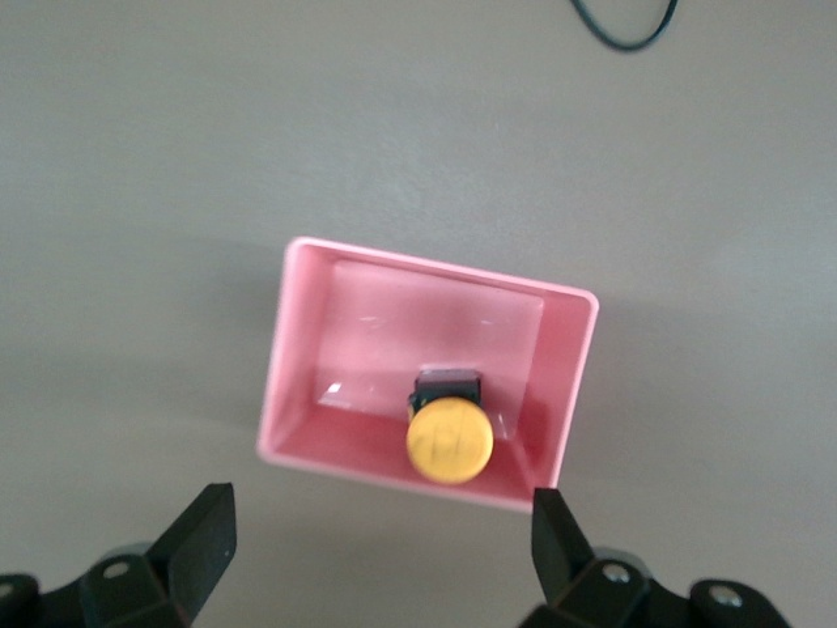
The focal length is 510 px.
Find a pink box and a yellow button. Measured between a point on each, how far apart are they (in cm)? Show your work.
Pink box: pixel (370, 317), depth ≈ 30.1 cm
Yellow button: pixel (449, 435), depth ≈ 22.8 cm
Offset across the image ≈ 6.8 cm
Depth offset = 30.1 − 22.8 = 7.3 cm
Total distance = √(offset across the image² + depth offset²) = √(6.8² + 7.3²) = 10.0 cm
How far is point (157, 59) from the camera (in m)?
0.286
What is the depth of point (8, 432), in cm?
31.5
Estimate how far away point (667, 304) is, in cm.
29.8
